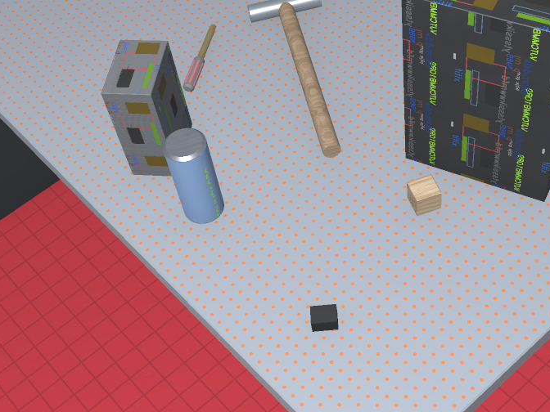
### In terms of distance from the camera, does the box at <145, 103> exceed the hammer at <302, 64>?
Nope

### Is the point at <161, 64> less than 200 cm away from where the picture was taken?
Yep

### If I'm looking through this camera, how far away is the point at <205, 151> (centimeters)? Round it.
Approximately 113 cm

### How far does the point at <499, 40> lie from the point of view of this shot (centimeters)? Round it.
Approximately 101 cm

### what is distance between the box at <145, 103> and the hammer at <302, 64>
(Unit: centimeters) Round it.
Approximately 28 cm

